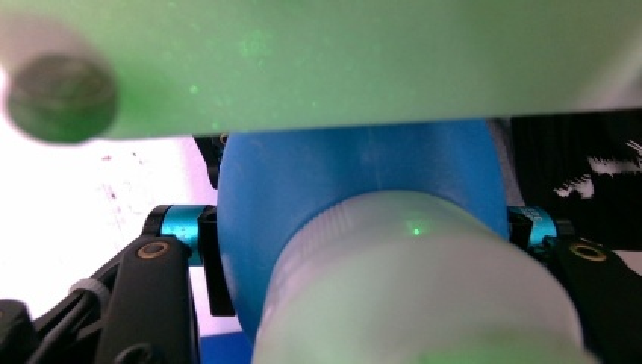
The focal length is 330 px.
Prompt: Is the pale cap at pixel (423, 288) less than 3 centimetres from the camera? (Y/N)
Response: N

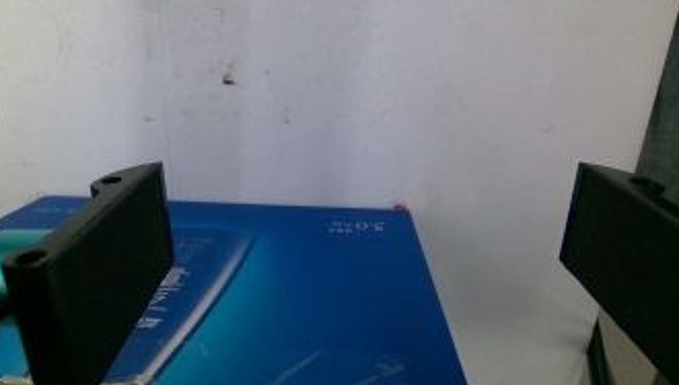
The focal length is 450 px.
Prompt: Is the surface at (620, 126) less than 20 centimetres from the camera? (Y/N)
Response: N

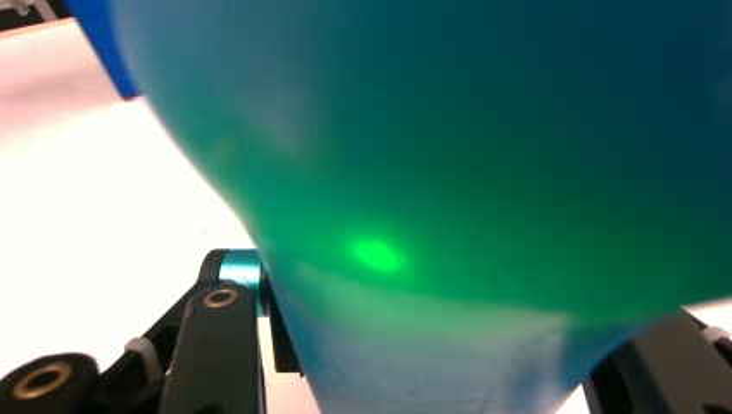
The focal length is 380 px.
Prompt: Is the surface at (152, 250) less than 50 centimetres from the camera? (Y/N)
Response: Y

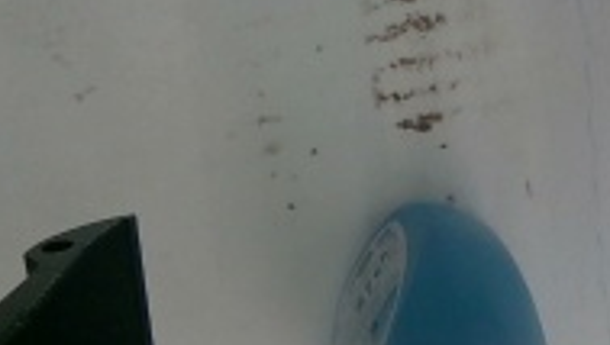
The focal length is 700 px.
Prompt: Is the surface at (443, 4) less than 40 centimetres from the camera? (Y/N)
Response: Y

